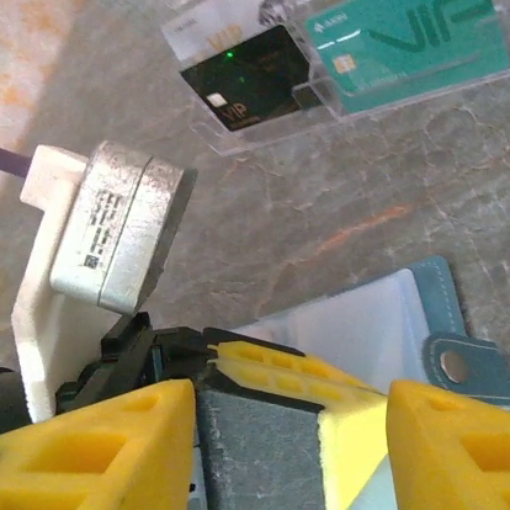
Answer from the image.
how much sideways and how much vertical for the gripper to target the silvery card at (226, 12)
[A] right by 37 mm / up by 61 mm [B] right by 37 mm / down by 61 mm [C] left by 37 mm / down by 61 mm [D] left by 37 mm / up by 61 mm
[D]
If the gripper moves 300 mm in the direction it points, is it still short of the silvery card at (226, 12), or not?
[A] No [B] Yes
[A]
